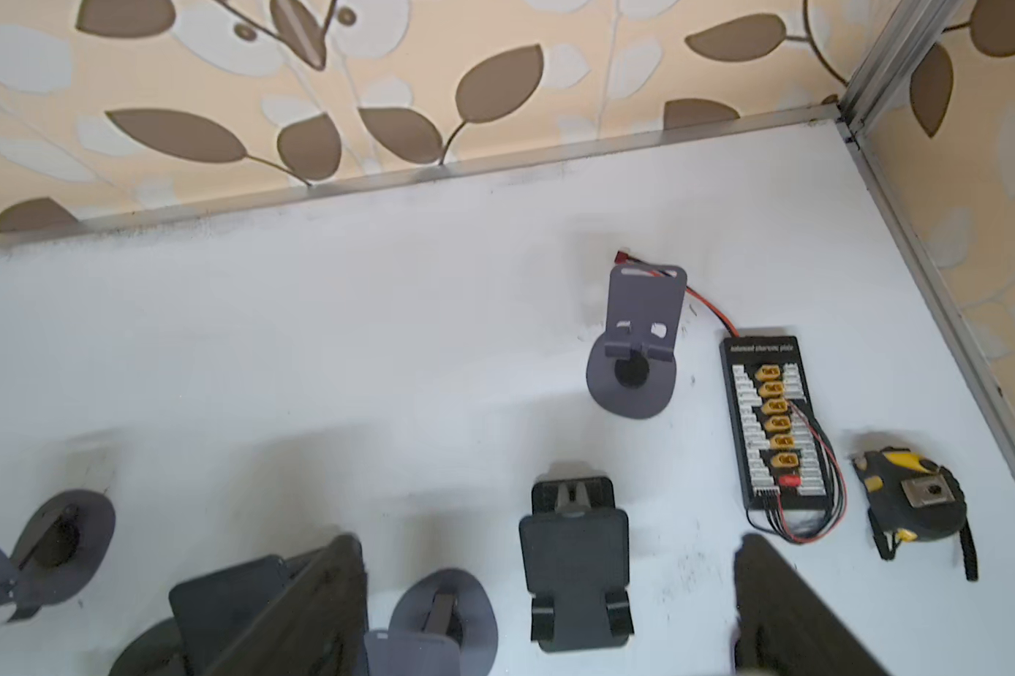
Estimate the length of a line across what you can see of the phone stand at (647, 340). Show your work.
Real size ≈ 6.1 cm
Opposite edges: (602, 332), (674, 346)
Size in the image = √((674 - 602)² + (346 - 332)²) = 73 px
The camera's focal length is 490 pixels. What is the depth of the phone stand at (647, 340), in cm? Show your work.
Distance = focal length × real size / size in the image = 490 × 6.1 / 73 = 40.9 cm
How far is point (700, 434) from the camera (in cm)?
43.8
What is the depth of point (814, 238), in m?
0.516
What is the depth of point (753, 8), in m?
0.488
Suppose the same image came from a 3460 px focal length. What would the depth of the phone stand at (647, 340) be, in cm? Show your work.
Distance = focal length × real size / size in the image = 3460 × 6.1 / 73 = 289.1 cm
